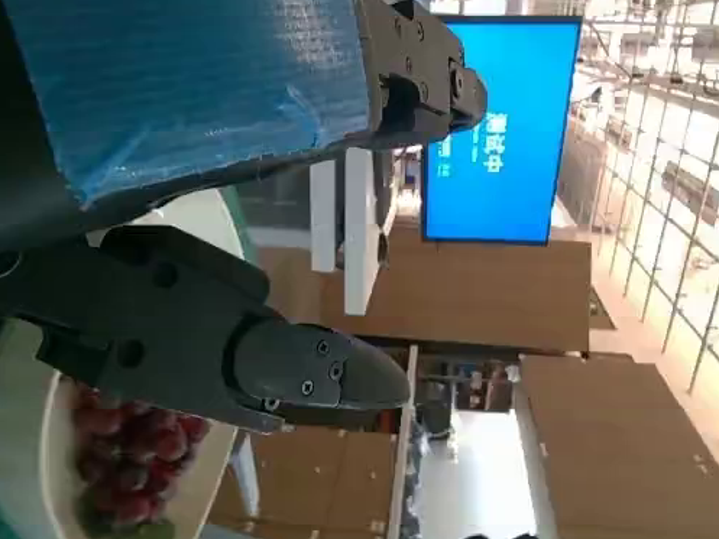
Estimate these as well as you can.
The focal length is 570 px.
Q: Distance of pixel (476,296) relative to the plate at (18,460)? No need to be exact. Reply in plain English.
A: About 3.6 meters apart.
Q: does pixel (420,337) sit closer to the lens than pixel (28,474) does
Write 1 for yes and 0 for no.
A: 0
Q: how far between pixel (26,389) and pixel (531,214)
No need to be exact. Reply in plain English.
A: 1.3 meters
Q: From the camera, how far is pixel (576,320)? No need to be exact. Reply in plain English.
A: Roughly 3.6 meters from the viewpoint.
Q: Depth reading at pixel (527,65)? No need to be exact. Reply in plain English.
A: Depth: 1.2 meters.
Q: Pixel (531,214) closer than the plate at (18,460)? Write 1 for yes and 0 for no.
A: 0
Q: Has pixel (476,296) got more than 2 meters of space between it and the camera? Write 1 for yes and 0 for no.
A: 1
